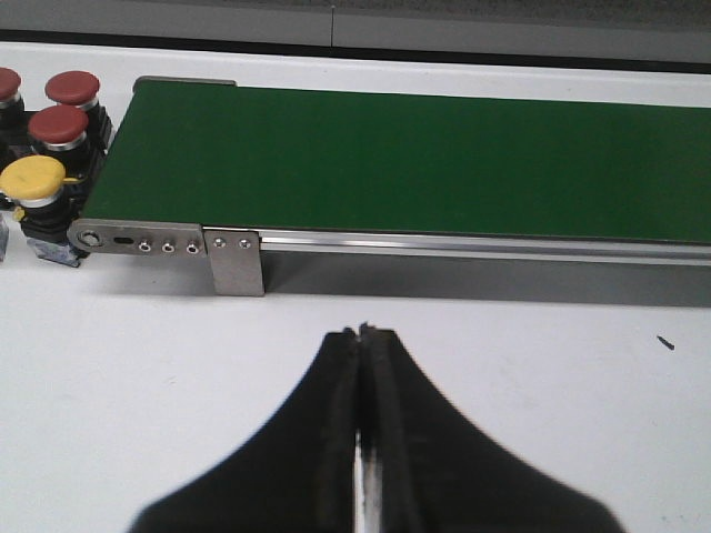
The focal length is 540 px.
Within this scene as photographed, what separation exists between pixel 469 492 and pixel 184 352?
0.326m

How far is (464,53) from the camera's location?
611mm

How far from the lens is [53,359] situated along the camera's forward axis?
350mm

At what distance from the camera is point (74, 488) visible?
0.989ft

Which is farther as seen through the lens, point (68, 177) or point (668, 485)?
point (68, 177)

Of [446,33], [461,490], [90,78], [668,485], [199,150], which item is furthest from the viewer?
[446,33]

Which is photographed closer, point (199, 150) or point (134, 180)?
point (134, 180)

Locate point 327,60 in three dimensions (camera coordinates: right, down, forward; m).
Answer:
(-0.032, -0.197, 0.594)

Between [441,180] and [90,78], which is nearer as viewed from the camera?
[441,180]

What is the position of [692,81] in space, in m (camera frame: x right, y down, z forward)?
(0.377, -0.180, 0.615)

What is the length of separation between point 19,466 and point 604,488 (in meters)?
0.334

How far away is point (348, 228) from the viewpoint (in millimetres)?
345

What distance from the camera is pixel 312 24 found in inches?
22.88

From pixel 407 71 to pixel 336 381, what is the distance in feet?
1.770

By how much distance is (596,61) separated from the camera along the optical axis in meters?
0.623

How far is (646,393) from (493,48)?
0.401m

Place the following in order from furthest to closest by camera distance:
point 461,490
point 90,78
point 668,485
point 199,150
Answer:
1. point 90,78
2. point 199,150
3. point 668,485
4. point 461,490

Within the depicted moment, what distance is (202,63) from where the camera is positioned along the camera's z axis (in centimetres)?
57.4

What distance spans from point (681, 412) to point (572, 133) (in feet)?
0.691

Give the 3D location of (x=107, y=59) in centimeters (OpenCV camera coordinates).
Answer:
(-25.7, -18.8, 56.7)

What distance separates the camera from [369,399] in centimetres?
10.4

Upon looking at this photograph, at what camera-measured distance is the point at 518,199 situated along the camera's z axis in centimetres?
37.2

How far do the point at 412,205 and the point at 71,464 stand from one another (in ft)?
0.831
